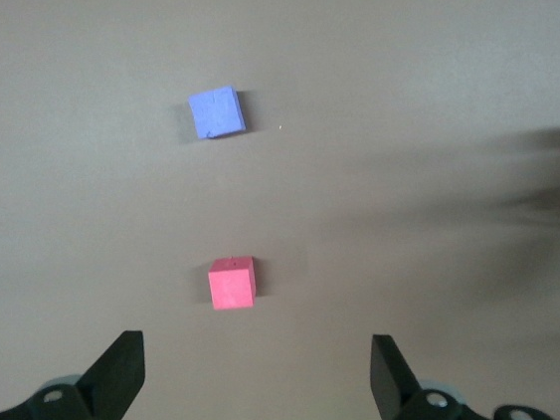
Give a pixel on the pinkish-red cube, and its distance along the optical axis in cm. column 230, row 284, 56.7 centimetres
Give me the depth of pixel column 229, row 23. 55.2 centimetres
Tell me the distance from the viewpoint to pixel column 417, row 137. 57.9 centimetres
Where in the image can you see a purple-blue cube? column 215, row 112
